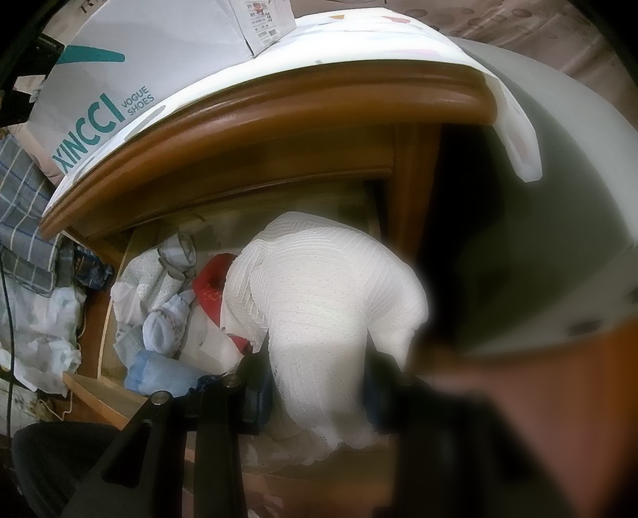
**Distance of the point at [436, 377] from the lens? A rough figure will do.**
431 millimetres

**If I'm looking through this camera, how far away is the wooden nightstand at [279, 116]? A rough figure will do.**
86 millimetres

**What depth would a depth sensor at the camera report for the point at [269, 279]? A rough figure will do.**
112 millimetres

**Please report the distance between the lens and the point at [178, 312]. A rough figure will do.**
267 millimetres

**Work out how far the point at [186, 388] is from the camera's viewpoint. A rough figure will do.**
205 millimetres

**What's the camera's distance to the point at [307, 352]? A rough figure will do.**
90 millimetres

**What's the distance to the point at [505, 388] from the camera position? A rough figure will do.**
377 millimetres

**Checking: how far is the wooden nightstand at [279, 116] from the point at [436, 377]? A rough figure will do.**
517 millimetres

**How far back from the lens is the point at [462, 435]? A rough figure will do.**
53 millimetres

